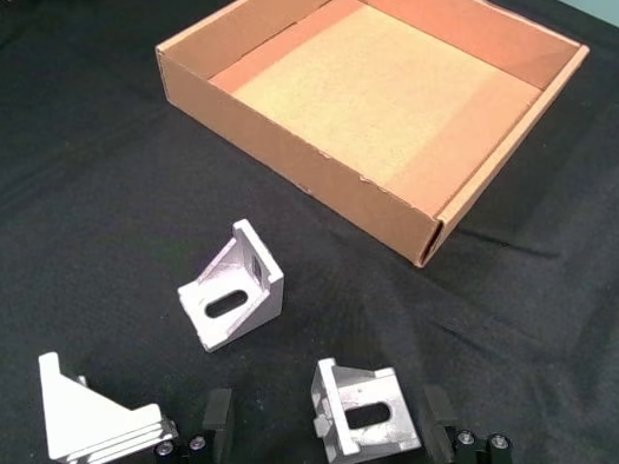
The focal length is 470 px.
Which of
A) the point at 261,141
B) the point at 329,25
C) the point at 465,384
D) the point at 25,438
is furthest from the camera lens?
the point at 329,25

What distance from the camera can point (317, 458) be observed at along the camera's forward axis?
19.4 centimetres

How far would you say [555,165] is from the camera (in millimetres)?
309

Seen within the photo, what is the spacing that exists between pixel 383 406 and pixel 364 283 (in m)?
0.064

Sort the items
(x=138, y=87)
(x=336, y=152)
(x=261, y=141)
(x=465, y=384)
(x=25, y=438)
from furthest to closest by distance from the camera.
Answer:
(x=138, y=87) > (x=336, y=152) > (x=261, y=141) > (x=465, y=384) > (x=25, y=438)

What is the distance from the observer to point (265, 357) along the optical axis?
0.216 m

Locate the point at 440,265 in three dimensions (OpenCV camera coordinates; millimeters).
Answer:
(71, 18, 255)

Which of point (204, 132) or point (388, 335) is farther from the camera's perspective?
point (204, 132)

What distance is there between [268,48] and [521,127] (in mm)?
189

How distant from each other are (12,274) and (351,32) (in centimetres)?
29.5

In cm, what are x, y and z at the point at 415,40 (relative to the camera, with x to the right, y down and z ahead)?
(8.4, -15.2, 37.3)

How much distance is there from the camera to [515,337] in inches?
9.23

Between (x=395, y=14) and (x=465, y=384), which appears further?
(x=395, y=14)

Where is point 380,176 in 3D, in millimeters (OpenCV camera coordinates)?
(43, -34, 285)

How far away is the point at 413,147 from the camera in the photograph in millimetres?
302

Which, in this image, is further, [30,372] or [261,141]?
[261,141]

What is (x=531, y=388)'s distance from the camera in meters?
0.221

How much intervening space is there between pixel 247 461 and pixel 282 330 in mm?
60

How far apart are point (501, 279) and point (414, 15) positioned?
23.6 cm

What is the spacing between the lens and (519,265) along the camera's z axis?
0.853ft

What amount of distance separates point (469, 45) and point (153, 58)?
0.240 meters

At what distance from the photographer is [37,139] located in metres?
0.279

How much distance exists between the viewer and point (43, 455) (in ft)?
0.602
